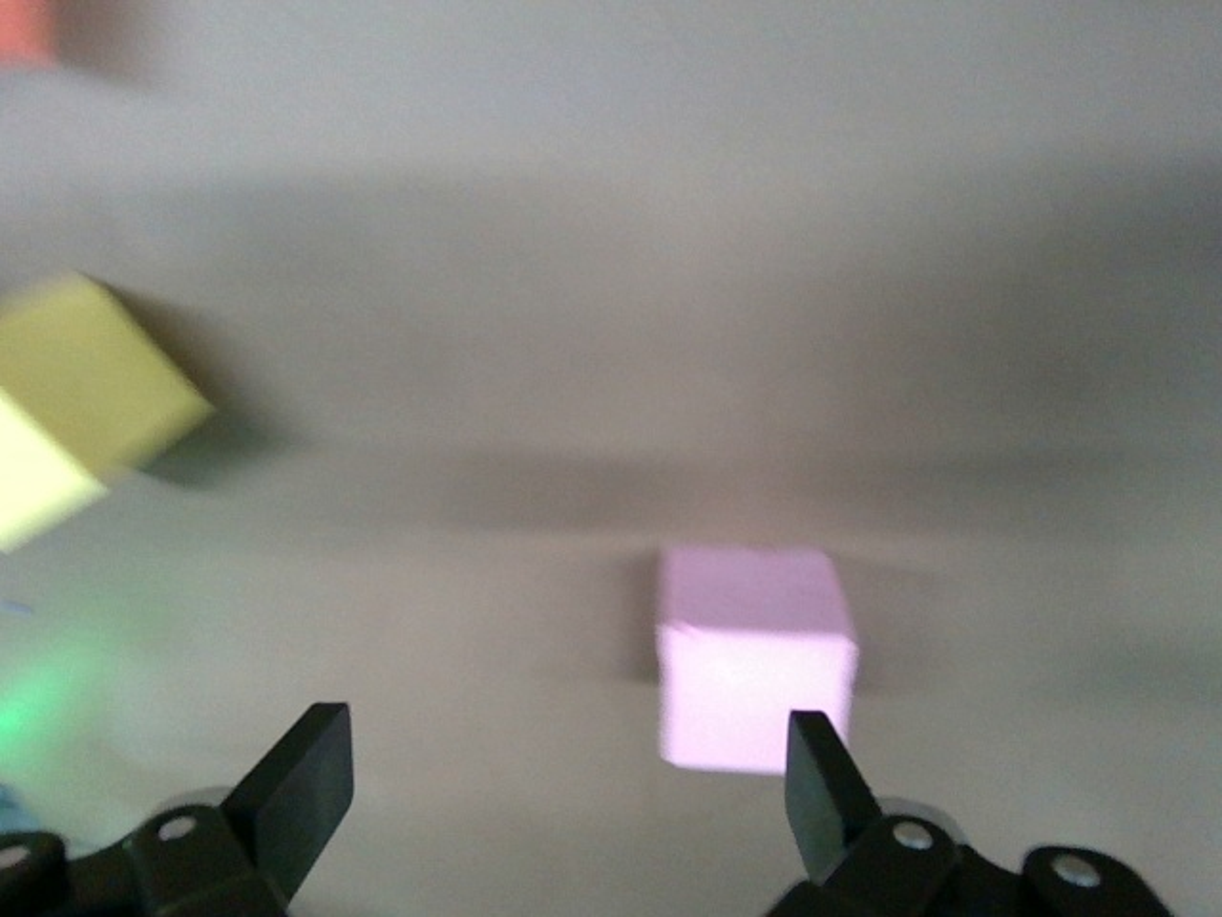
Would pushing the yellow foam cube at x=96, y=400 to the right, as seen from the camera, move it toward the pink block at x=757, y=640?
=> Yes
Trimming the image from the bottom edge upward, which of the pink block at x=757, y=640 or the yellow foam cube at x=96, y=400 stays visible longer?
=> The yellow foam cube
If the robot exchanged the positions of the yellow foam cube at x=96, y=400 and the pink block at x=757, y=640, would the yellow foam cube at x=96, y=400 appear on the right or left of the pink block at x=757, y=640?
=> Right
